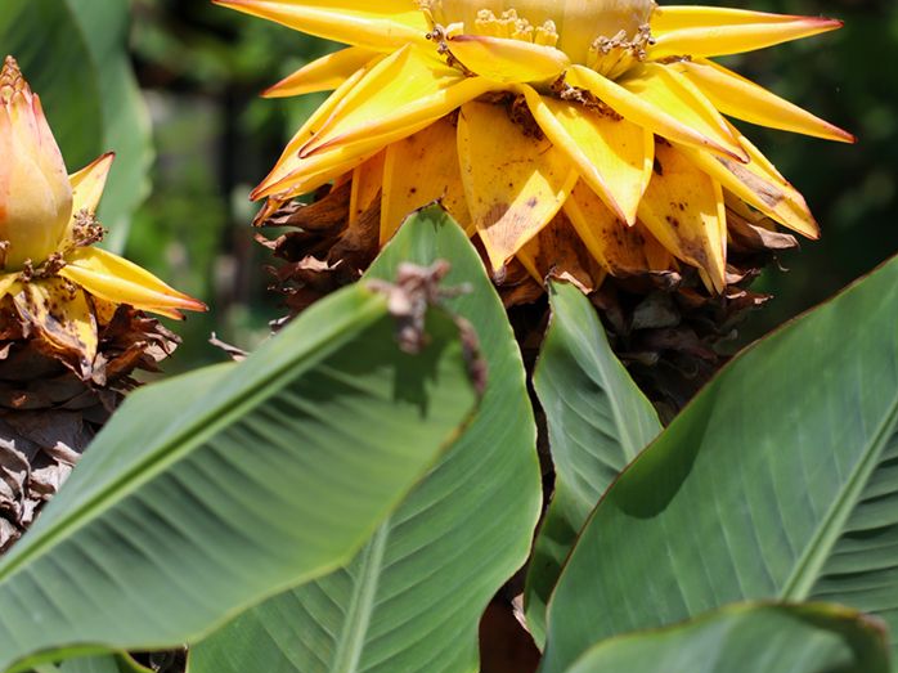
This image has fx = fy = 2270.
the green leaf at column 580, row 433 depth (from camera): 24.0 in
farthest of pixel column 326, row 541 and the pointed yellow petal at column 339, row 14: The pointed yellow petal at column 339, row 14
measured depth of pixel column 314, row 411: 20.7 in
